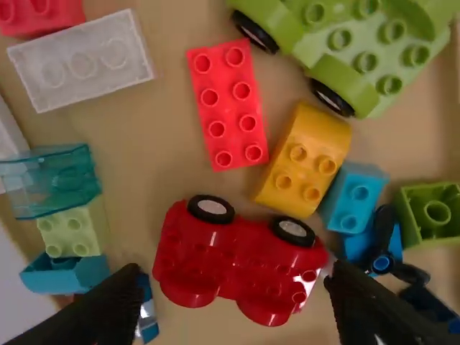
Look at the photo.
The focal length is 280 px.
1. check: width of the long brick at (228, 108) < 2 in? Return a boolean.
True
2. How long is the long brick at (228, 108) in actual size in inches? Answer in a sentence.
In real life, the long brick at (228, 108) is about 2.4 in long.
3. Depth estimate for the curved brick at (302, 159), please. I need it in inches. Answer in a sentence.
The curved brick at (302, 159) appears at a camera distance of 5.6 in.
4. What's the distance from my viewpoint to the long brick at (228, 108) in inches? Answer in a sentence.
The camera is separated from the long brick at (228, 108) by 5.7 in.
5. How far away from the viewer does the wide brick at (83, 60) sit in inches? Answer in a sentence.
Measured from the camera, the wide brick at (83, 60) is 5.4 in away.
